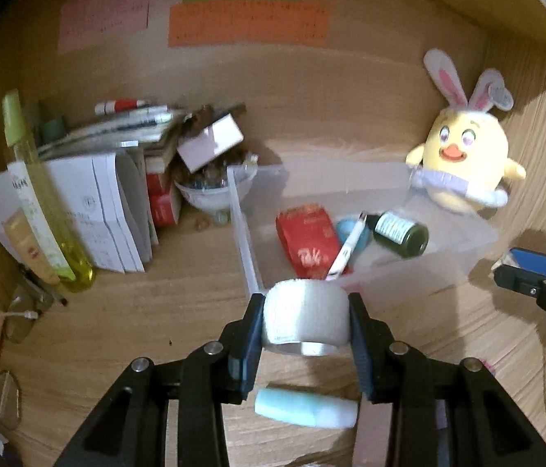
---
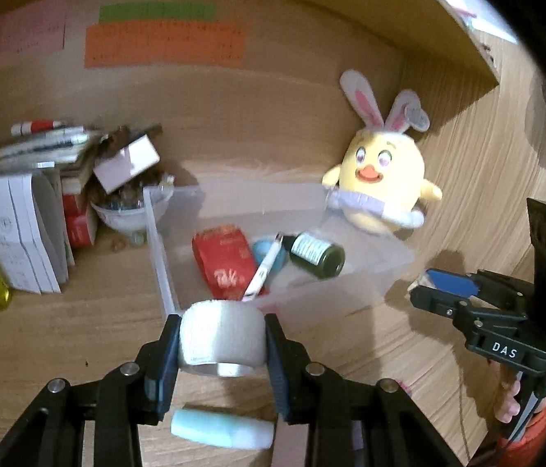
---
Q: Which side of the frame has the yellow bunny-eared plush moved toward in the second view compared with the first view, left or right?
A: left
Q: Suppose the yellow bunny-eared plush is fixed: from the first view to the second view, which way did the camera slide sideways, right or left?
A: right
